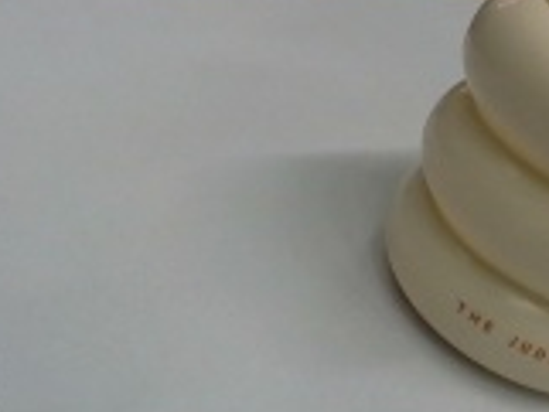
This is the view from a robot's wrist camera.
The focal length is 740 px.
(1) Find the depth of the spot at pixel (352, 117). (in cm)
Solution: Depth: 33.2 cm.
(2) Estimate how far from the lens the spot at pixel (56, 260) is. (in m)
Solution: Around 0.215 m.
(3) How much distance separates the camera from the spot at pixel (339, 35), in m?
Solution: 0.399 m or so.
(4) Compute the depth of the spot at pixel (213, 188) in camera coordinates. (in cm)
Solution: Depth: 26.2 cm.
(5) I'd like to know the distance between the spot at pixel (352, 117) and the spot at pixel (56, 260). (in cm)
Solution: My estimate is 16.3 cm.
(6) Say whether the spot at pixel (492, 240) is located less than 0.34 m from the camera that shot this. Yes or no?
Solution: Yes
